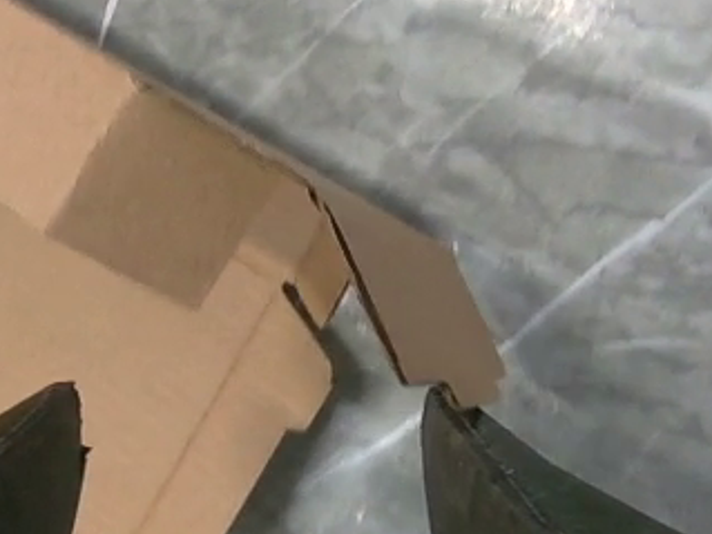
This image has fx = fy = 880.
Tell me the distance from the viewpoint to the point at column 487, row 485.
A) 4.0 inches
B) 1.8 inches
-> A) 4.0 inches
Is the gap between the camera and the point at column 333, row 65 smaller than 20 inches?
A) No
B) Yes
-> B) Yes
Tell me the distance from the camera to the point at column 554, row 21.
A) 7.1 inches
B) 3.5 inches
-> A) 7.1 inches
